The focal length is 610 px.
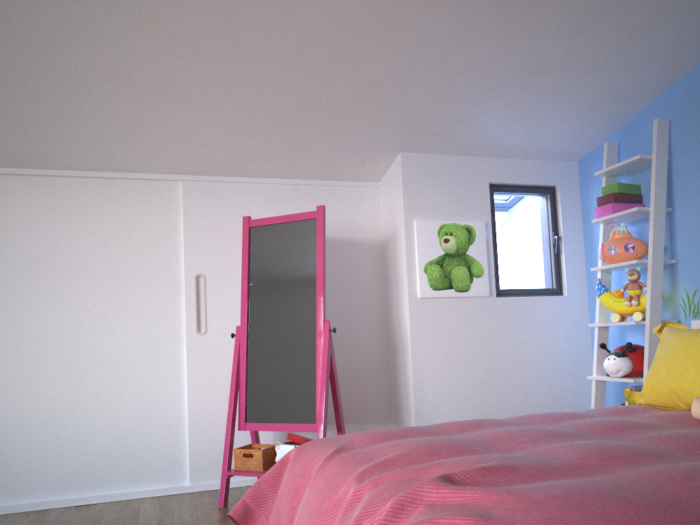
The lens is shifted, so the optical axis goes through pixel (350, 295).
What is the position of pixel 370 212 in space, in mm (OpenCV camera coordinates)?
(125, -515, 3760)

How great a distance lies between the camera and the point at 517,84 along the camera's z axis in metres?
2.96

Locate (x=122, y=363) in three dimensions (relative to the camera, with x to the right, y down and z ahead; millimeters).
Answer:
(-1231, 365, 3269)

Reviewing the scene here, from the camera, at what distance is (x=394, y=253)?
357 cm

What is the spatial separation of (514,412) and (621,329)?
78 cm

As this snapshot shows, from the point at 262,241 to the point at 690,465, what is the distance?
7.64ft

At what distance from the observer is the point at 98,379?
3226 millimetres

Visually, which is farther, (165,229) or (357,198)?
(357,198)

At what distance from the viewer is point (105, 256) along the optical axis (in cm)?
329

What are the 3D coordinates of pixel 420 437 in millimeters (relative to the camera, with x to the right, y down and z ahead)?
(232, 468, 2003)

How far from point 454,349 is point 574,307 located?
86 cm

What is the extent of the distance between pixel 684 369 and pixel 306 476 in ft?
4.74

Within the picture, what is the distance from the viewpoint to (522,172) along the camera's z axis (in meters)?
3.69

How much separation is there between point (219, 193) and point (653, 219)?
2.33 m

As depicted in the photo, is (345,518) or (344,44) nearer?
(345,518)

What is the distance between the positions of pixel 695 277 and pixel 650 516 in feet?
7.60

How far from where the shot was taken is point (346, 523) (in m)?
1.43

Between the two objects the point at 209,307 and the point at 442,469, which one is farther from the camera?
the point at 209,307

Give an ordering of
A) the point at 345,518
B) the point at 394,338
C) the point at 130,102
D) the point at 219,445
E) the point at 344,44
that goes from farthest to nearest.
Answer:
the point at 394,338 > the point at 219,445 > the point at 130,102 > the point at 344,44 > the point at 345,518

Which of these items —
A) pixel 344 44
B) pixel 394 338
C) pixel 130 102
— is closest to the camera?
pixel 344 44

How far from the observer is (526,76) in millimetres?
2906

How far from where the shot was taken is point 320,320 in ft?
9.89

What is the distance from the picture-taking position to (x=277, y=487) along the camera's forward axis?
2.10 metres
